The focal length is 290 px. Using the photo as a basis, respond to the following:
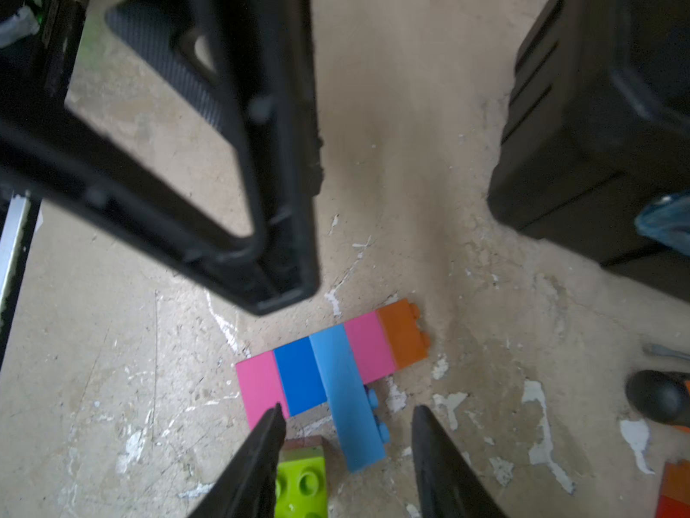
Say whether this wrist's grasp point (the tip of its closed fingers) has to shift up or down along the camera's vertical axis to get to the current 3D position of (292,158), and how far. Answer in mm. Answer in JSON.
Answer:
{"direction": "up", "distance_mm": 63}

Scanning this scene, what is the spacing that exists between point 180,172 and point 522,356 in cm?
26.2

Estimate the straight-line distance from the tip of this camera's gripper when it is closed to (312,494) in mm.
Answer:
54

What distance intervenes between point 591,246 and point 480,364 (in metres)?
0.112

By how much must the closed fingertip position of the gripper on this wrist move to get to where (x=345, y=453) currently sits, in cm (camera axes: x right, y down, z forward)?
(-0.1, 3.7, 4.5)

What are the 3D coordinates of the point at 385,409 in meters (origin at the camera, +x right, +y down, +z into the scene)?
(0.025, 0.085, 0.177)

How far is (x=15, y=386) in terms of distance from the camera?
158mm

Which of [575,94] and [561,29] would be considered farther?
[561,29]

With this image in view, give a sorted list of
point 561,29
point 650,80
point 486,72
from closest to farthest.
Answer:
point 650,80 → point 561,29 → point 486,72

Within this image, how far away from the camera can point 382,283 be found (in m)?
0.198

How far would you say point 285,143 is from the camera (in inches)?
1.46

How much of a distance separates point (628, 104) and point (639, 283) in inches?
6.90

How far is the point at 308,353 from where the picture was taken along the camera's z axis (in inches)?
5.93

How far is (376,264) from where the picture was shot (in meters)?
0.201

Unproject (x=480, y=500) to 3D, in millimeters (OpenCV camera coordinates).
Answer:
(28, 47, 60)

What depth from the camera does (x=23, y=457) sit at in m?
0.150

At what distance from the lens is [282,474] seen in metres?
0.127

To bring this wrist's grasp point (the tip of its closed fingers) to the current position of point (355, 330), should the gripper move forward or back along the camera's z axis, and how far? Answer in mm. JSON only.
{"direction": "forward", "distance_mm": 62}

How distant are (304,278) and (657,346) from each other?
28.6cm

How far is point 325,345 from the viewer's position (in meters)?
0.153

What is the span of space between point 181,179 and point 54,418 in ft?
0.475

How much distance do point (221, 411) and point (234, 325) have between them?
45 millimetres

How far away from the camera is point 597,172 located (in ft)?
0.477

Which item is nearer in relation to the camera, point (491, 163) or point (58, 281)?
point (58, 281)

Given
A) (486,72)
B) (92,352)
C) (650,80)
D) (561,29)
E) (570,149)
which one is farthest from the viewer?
(486,72)

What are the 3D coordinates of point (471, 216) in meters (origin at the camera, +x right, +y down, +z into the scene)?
(0.096, -0.030, 0.221)
